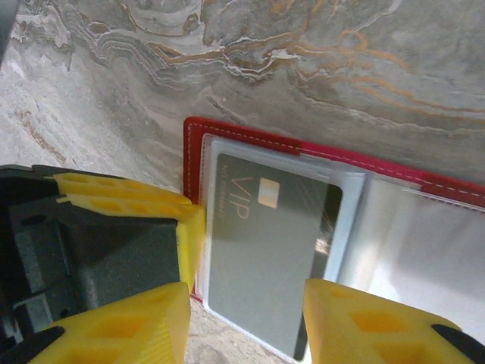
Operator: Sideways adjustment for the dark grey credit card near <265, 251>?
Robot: 0.9 cm to the right
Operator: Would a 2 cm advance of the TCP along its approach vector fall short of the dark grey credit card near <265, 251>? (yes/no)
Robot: yes
